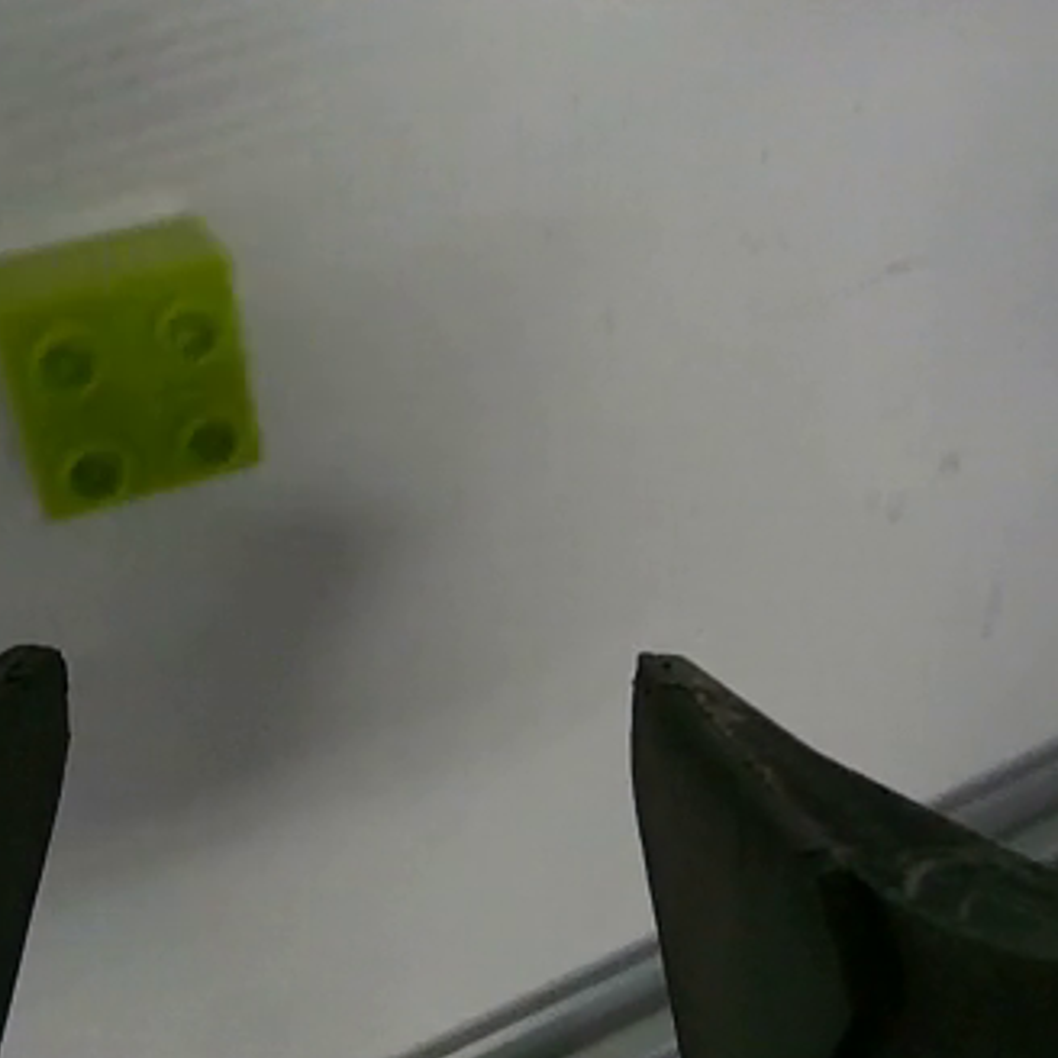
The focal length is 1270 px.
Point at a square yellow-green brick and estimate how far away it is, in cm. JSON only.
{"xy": [114, 330], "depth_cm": 16.1}
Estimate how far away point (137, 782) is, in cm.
22.2
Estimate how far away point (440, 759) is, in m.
0.248
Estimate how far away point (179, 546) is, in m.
0.202
